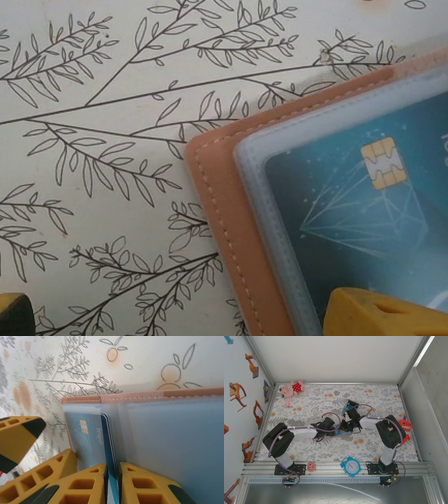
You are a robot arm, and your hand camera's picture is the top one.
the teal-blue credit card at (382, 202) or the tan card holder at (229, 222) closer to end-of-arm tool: the tan card holder
